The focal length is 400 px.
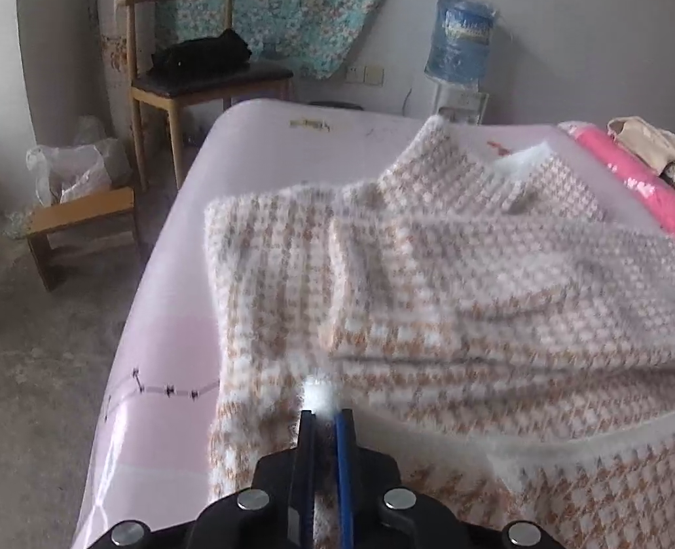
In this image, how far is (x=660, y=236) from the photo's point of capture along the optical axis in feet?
1.160

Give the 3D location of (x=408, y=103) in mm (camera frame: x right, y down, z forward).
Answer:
(337, -818, 1773)

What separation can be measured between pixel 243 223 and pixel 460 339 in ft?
0.531

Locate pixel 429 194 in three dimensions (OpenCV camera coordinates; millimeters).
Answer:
(81, -72, 347)

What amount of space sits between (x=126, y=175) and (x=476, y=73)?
58.33 inches

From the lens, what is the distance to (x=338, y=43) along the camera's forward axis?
1.539 metres

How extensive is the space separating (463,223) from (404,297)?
0.102 m

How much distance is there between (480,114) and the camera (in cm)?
162.4

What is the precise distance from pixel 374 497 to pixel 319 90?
182.8 cm

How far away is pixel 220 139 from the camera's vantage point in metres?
0.467

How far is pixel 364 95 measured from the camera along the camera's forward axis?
1.752m

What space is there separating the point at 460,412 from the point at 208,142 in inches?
17.00

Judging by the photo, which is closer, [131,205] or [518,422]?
[518,422]

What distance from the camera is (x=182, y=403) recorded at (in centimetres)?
19.0

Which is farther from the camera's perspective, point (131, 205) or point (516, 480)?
point (131, 205)

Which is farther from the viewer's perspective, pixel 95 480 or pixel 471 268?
pixel 471 268

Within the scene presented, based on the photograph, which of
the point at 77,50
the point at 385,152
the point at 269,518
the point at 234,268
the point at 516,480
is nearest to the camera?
the point at 269,518

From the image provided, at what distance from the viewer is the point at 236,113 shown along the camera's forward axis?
542 mm

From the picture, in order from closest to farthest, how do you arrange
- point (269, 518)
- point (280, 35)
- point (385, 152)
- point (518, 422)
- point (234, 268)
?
point (269, 518) → point (518, 422) → point (234, 268) → point (385, 152) → point (280, 35)

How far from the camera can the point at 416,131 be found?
1.849 ft

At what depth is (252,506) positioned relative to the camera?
0.224 feet

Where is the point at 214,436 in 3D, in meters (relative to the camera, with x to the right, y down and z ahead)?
(-0.055, 0.072, 0.164)

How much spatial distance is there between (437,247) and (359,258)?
0.059 meters
